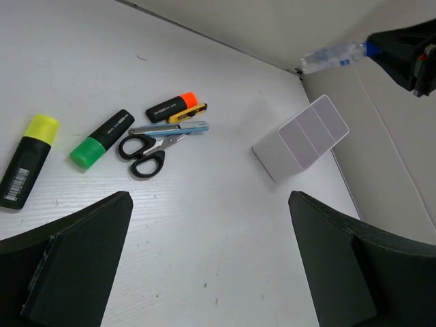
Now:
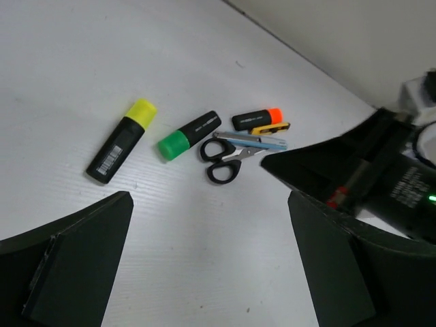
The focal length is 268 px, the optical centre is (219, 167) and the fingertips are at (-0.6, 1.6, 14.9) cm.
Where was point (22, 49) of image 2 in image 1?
out of view
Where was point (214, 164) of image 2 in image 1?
[137, 160]
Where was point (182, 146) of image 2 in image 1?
[96, 151]
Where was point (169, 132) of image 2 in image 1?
[79, 141]
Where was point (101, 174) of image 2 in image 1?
[11, 200]
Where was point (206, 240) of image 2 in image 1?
[146, 234]
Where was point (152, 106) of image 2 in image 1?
[52, 120]
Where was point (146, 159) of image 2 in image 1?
[61, 173]
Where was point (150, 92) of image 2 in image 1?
[48, 105]
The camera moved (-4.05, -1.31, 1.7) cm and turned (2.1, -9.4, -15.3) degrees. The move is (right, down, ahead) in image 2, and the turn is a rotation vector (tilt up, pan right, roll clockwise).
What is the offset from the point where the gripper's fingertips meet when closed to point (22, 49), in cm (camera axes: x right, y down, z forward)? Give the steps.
In image 1: out of view, so can't triangulate
Depth ≈ 25.4 cm
Right of the camera ≈ -19.0 cm
Down from the camera ≈ -11.4 cm
From the fingertips = (right, down, depth) − fingertips = (-19.0, -11.4, 25.4) − (-0.6, 1.6, 14.9) = (-18.4, -13.0, 10.5) cm
Would the fingertips close on that exact spot? no
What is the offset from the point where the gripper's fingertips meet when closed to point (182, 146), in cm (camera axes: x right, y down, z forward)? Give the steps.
In image 1: (96, 151)
Lens distortion: small
Corrected for the turn = (96, 151) rotated by (-2.1, 9.4, 15.3) degrees = (152, 137)
Shift in x = 152 − 182 = -30 px
Pixels from centre = 152 − 219 = -67 px
Depth = (focal length × move right − pixels from centre × move ahead) / shift = (268 × (-4.05) − (-67) × 1.7) / (-30) = (-1085.4 − (-113.9)) / (-30) = -971.5 / (-30) = 32.4 cm
Right of the camera = (x − centre x) × depth / focal length = (182 − 219) × 32.4 / 268 = -4.5 cm
Down from the camera = (y − centre y) × depth / focal length = (146 − 167) × 32.4 / 268 = -2.5 cm
From the fingertips = (right, down, depth) − fingertips = (-4.5, -2.5, 32.4) − (-0.6, 1.6, 14.9) = (-3.9, -4.1, 17.5) cm
Would the fingertips close on that exact spot? no
